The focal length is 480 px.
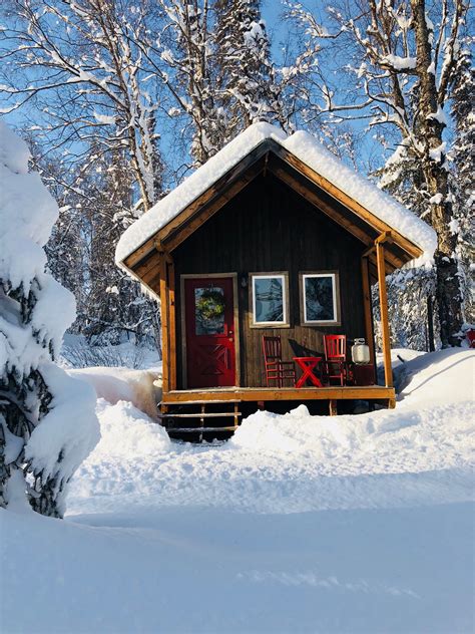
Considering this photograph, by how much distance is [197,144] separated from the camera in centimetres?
1695

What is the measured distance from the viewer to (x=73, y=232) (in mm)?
22625

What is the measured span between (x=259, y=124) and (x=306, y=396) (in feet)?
16.3

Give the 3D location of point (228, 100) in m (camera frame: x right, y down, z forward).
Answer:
(-0.32, -8.21, 18.41)

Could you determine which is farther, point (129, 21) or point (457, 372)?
point (129, 21)

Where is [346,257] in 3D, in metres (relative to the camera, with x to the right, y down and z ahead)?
(2.33, -1.28, 10.38)

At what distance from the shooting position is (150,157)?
16.5 meters

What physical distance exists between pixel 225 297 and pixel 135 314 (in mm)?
15391

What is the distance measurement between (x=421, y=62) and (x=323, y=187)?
5.88 meters

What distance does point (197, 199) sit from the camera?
341 inches

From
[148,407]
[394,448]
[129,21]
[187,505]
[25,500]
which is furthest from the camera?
[129,21]

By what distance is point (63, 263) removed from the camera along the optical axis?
2475 centimetres

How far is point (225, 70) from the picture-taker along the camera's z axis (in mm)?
17641

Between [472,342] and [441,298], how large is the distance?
134cm

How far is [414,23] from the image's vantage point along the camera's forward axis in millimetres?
12039

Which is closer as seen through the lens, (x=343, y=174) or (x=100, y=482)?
(x=100, y=482)

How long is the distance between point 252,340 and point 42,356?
706 cm

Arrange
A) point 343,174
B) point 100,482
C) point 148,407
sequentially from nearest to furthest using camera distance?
point 100,482 < point 343,174 < point 148,407

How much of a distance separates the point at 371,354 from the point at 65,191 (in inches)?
497

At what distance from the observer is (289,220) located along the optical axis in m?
10.5

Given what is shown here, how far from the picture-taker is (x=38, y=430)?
305 cm

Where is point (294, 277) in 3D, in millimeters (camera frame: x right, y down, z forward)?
(1209, -845, 10336)

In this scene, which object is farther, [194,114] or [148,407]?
[194,114]
